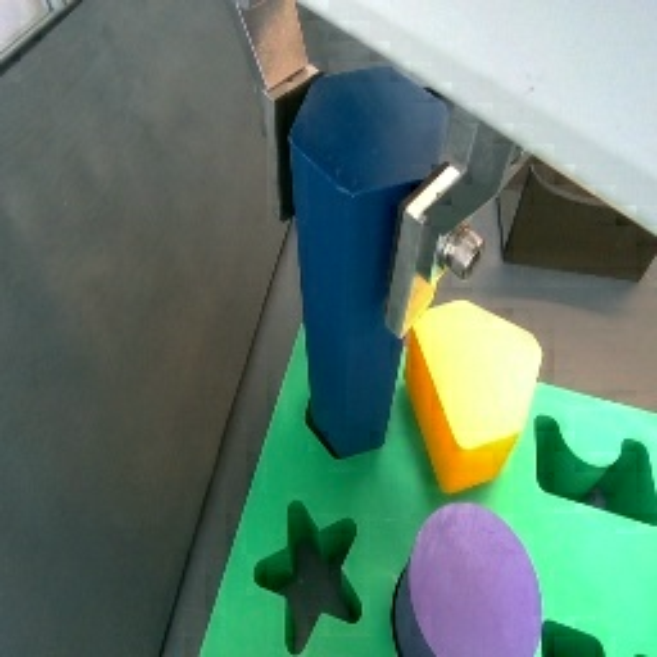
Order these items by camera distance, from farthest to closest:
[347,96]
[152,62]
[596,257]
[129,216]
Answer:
1. [596,257]
2. [152,62]
3. [129,216]
4. [347,96]

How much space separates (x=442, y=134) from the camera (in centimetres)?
12.4

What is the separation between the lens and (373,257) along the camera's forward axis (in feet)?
0.429

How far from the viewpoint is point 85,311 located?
0.800 feet

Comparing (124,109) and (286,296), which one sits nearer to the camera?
(124,109)

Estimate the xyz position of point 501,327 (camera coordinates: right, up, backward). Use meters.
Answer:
(0.096, 0.002, -0.213)

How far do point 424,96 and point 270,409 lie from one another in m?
0.218

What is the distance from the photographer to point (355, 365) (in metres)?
0.170

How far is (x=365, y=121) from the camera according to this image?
0.127 meters

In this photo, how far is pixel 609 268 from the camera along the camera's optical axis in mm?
356

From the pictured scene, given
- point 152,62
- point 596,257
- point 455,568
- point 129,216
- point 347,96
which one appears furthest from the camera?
point 596,257

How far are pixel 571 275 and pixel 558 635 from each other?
0.252 m

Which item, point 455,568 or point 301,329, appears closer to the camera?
point 455,568

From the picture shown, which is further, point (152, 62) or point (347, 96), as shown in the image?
point (152, 62)

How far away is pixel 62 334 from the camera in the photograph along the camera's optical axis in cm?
23.1

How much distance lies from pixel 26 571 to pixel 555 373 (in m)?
0.357

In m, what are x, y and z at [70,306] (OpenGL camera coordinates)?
(-0.149, 0.011, -0.238)

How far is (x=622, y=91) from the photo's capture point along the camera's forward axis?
2.26 inches

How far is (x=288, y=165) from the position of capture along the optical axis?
143 mm

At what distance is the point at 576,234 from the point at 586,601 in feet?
0.780

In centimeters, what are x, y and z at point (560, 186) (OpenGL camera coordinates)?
(24.5, 11.1, -40.7)

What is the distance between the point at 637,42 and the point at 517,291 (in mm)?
330

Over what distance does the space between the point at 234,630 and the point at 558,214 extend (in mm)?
335
